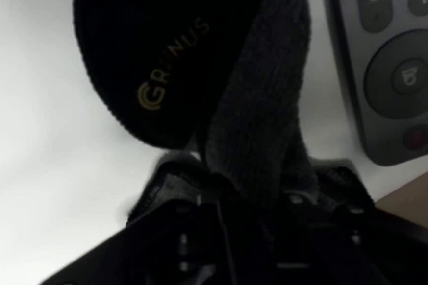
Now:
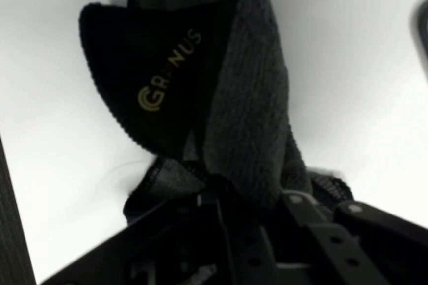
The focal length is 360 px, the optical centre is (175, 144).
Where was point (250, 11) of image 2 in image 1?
moved
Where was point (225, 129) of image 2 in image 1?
moved
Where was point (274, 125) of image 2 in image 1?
moved
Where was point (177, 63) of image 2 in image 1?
moved
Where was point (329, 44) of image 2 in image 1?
out of view
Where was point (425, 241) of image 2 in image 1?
on the gripper
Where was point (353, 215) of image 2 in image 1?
on the gripper
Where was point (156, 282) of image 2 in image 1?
on the gripper
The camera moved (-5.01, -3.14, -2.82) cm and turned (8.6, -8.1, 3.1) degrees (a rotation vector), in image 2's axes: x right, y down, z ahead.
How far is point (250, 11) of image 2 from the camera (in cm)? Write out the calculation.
Same point in image 1: it moved, so can't triangulate
Depth ≈ 11.2 cm
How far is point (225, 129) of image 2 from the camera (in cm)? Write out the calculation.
Same point in image 1: it moved, so can't triangulate
Depth ≈ 12.1 cm
